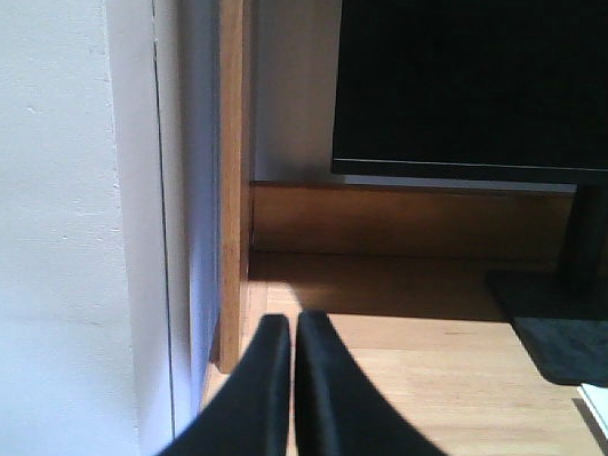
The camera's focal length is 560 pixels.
* **the brown side panel at <233, 154> distance from the spot at pixel <503, 25> (mm):** 213
* **the brown side panel at <233, 154> z-depth (mm):** 383
* **3D dist the spot at pixel <73, 274> to the spot at pixel <423, 392> (mm):** 271
* **estimated depth of the spot at pixel <398, 32> (mm):** 407
* **the spot at pixel <503, 25> vs the spot at pixel <14, 84> nearer camera:** spot at pixel <14, 84>
* **shallower of the spot at pixel <138, 448> and the spot at pixel <73, 274>:** spot at pixel <73, 274>
